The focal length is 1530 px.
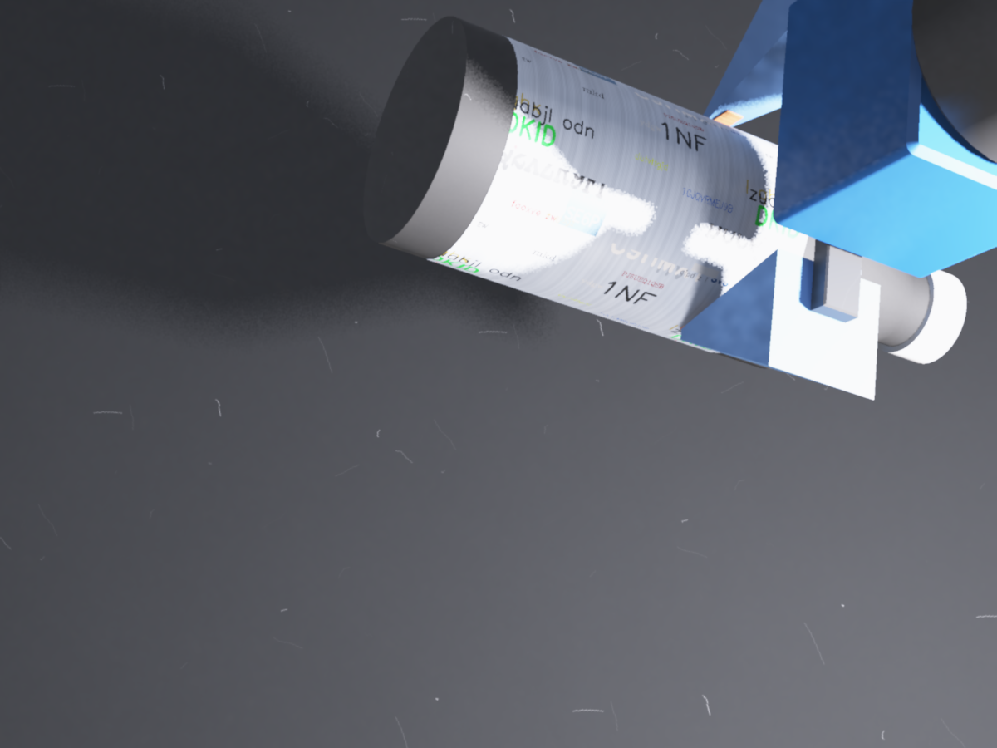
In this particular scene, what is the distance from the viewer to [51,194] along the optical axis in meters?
0.762

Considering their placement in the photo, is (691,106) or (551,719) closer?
(551,719)

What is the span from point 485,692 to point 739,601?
0.120 meters

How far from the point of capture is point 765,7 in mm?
428

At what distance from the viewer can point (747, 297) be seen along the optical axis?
0.394 metres

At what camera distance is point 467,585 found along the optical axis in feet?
2.246

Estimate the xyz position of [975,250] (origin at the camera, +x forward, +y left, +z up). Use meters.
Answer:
(0.371, -0.116, 0.030)

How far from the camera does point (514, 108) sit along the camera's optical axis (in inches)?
15.57

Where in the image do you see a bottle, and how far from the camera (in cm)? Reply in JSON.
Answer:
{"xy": [595, 193], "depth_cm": 40.5}

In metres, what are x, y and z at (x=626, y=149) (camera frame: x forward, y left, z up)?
(0.409, -0.034, 0.060)

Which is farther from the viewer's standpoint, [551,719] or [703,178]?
[551,719]

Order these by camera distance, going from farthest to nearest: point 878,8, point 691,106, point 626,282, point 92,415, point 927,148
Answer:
point 691,106
point 92,415
point 626,282
point 878,8
point 927,148

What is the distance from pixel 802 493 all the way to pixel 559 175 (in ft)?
1.123

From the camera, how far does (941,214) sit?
35.6 cm

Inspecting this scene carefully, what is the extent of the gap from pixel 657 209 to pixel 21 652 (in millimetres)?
399

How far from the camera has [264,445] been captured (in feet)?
2.330

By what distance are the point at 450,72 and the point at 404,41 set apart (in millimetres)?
409

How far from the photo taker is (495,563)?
688 millimetres
